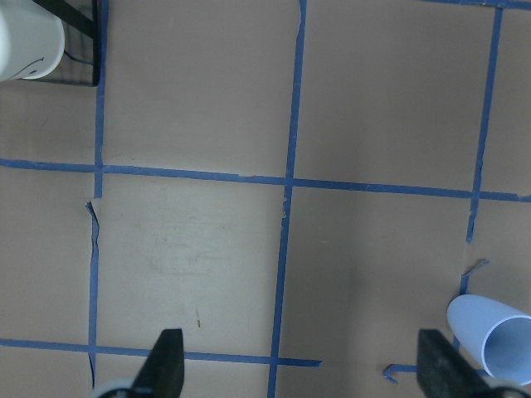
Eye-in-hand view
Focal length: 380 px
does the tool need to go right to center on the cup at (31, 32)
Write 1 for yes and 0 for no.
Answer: 0
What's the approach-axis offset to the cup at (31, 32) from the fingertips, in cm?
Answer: About 21.6 centimetres along the axis.
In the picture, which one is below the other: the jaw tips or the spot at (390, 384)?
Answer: The spot at (390, 384) appears below the jaw tips in the picture.
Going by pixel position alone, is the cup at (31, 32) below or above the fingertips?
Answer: The cup at (31, 32) appears above the fingertips in the picture.
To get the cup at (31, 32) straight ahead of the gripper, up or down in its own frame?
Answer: Go up.
